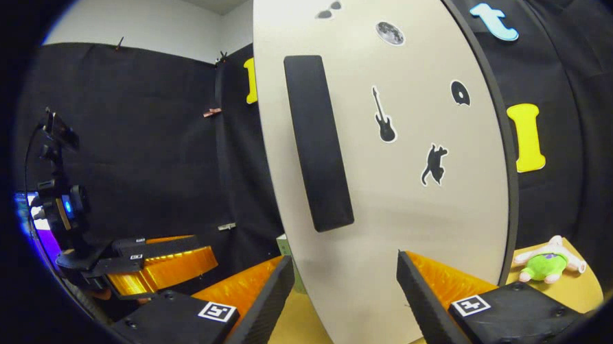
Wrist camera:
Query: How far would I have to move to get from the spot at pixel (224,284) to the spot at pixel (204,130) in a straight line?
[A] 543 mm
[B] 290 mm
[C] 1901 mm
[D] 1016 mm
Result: [D]
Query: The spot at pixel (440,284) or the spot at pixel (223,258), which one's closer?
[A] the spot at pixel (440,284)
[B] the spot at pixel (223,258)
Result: [A]
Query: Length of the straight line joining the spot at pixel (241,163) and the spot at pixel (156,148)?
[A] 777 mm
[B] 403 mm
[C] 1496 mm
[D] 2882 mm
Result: [B]
